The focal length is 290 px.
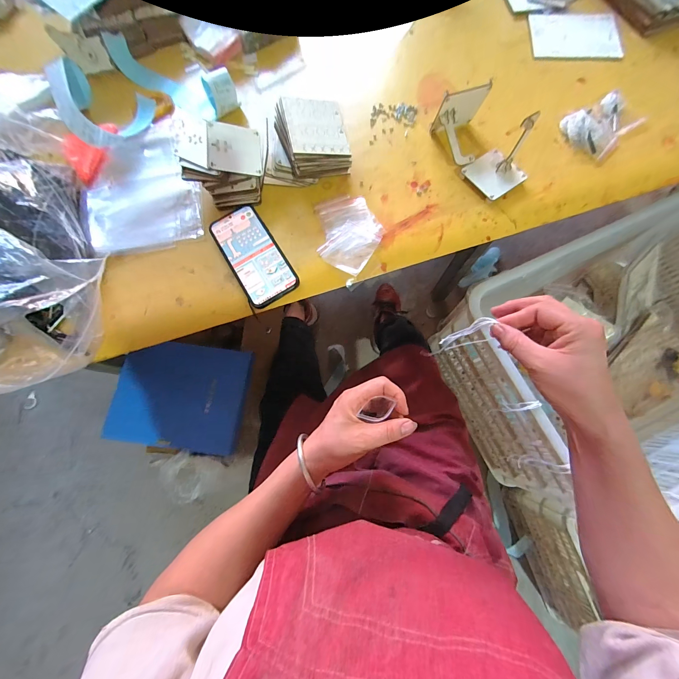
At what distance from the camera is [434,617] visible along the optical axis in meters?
0.211

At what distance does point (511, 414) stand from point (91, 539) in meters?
1.415

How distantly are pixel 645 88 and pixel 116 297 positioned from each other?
943 mm

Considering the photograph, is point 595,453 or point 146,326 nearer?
point 595,453

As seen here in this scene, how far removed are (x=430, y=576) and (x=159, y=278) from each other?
0.491 meters

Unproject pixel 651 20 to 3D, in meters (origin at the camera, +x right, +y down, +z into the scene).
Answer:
(0.565, -0.578, 0.518)

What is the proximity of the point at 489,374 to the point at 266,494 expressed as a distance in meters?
0.432

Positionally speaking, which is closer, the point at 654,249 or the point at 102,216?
the point at 102,216

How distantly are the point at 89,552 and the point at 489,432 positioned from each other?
1.386 metres

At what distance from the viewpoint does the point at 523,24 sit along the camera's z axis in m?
0.554

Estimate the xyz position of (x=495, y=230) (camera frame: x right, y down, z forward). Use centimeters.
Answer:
(24.0, -16.8, 43.9)

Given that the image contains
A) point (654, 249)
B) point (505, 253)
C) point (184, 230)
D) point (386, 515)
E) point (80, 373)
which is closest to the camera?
point (386, 515)

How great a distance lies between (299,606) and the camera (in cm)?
21.2

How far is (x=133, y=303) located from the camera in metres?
0.419

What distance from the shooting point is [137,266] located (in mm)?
429

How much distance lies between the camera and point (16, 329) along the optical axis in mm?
381

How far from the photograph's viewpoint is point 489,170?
447 mm

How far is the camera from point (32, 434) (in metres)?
1.115

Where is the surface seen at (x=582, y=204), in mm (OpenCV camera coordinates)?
(379, -211, 446)

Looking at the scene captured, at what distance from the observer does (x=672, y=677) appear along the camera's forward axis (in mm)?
213

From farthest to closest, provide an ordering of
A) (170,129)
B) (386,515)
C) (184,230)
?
(170,129)
(184,230)
(386,515)

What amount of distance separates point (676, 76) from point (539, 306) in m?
0.623

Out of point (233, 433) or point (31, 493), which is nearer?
point (233, 433)
